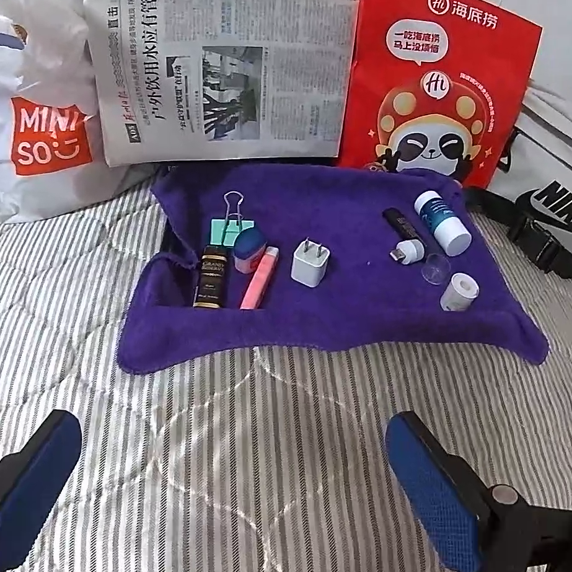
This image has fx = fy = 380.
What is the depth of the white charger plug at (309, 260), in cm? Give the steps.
Real span ~ 4.0 cm
Opposite edges: (302, 284), (316, 242)
Span in pixels = sqrt((316 - 302)**2 + (284 - 242)**2) = 44 px
Distance = focal length * real span / span in pixels = 380 * 4.0 / 44 = 34.5 cm
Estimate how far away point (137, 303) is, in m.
0.301
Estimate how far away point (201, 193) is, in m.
0.405
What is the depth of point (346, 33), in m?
0.301
